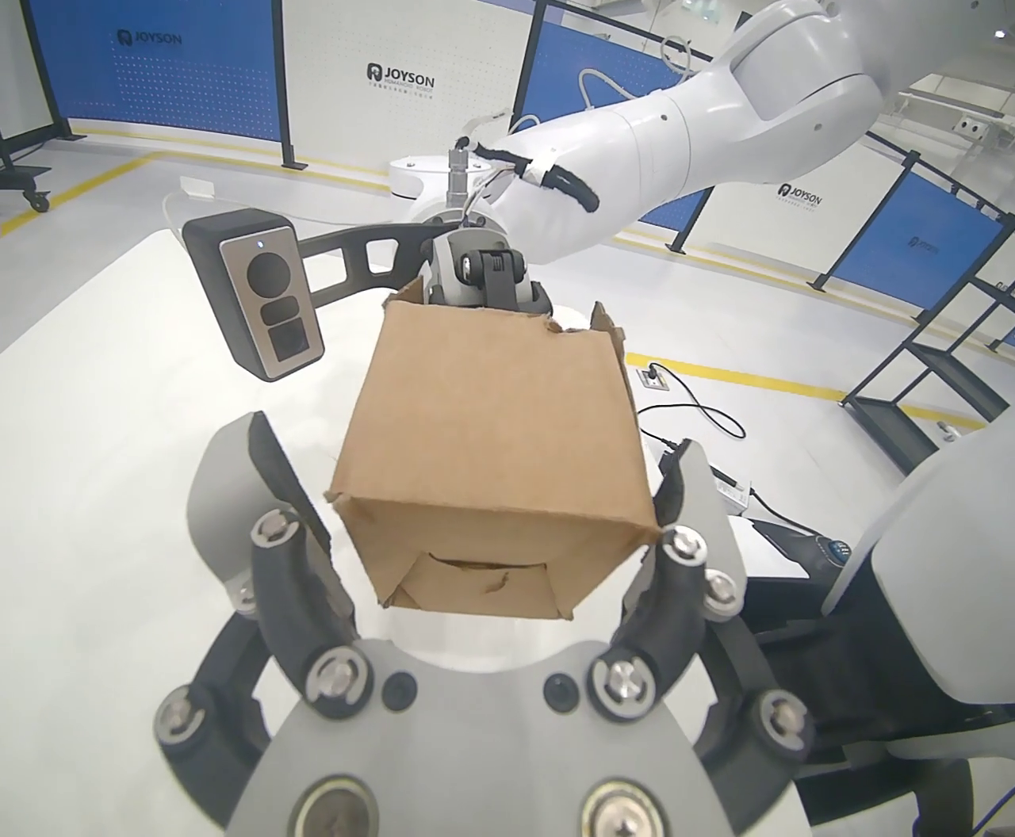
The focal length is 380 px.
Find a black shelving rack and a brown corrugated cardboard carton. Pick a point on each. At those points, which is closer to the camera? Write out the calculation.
Black shelving rack: pixel (882, 419), depth ≈ 171.0 cm
Brown corrugated cardboard carton: pixel (492, 483), depth ≈ 8.8 cm
Comparison: 8.8 < 171.0
Closer: brown corrugated cardboard carton
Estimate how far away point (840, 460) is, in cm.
151.1
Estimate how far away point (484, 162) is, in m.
0.216
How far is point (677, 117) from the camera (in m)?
0.250
